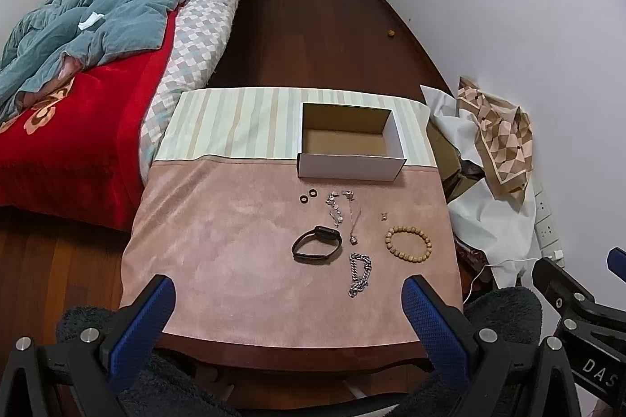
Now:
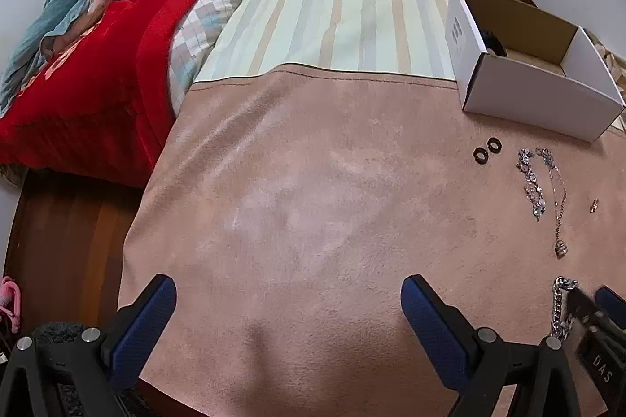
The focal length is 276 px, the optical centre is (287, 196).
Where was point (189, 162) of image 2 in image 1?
[159, 207]
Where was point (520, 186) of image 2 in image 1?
[327, 211]
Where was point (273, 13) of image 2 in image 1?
[200, 112]
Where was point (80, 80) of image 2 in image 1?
[69, 144]
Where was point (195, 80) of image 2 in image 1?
[155, 159]
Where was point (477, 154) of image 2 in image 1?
[301, 199]
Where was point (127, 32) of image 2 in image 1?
[106, 116]
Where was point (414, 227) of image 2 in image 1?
[267, 233]
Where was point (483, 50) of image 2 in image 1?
[299, 150]
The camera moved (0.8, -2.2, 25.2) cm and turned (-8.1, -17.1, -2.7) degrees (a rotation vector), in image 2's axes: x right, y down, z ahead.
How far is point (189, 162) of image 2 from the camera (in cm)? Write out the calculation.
Same point in image 1: (159, 207)
Lens distortion: too large to triangulate
Depth by eye ~ 24.5 cm
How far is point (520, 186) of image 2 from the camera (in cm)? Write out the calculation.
Same point in image 1: (327, 211)
Lens distortion: too large to triangulate
Depth by eye ~ 16.4 cm
